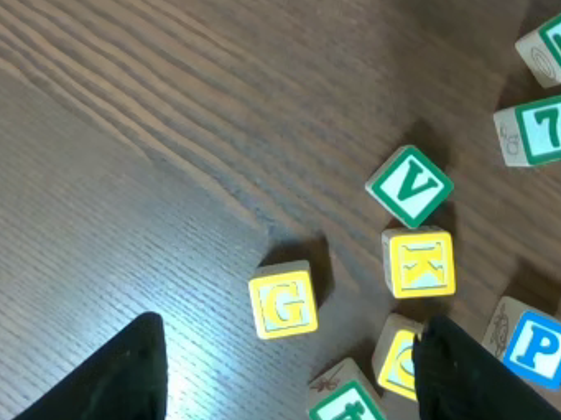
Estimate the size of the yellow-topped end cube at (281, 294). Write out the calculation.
Real size ~ 3.3 cm
Opposite edges: (277, 266), (288, 334)
Size in pixels = sqrt((288 - 277)**2 + (334 - 266)**2) = 69 px
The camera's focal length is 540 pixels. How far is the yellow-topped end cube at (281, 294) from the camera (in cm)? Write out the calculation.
Distance = focal length * real size / size in pixels = 540 * 3.3 / 69 = 25.8 cm
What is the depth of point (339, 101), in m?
0.292
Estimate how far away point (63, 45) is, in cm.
29.9
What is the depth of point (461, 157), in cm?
28.8
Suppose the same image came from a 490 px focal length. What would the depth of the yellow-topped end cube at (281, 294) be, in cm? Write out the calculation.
Distance = focal length * real size / size in pixels = 490 * 3.3 / 69 = 23.4 cm
